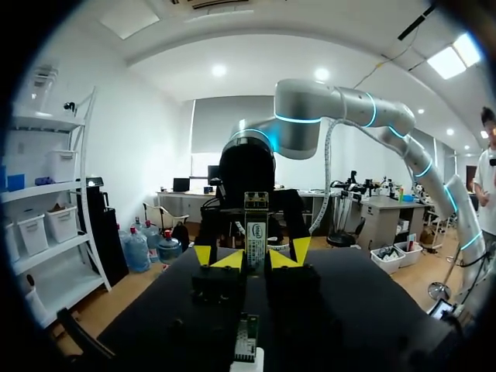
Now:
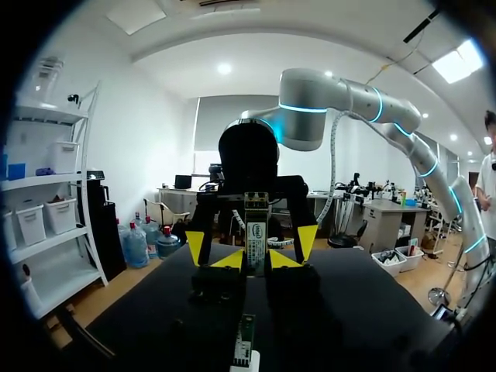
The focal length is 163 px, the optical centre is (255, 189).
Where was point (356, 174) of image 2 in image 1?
[353, 172]
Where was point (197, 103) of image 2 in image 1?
[192, 105]
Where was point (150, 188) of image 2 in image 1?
[149, 192]
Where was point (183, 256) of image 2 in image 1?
[186, 261]
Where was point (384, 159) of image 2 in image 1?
[381, 155]
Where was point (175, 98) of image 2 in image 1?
[171, 101]
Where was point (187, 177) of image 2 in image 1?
[185, 179]
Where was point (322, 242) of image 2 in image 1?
[321, 240]
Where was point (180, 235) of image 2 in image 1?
[180, 238]
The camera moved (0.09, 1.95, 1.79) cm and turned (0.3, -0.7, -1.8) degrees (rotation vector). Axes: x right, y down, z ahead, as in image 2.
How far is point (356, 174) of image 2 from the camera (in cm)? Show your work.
Match in image 1: (353, 172)
Lens distortion: too large to triangulate
Depth: about 190.2 cm
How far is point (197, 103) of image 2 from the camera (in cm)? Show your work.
Match in image 1: (192, 105)
Lens distortion: too large to triangulate
Depth: about 288.1 cm
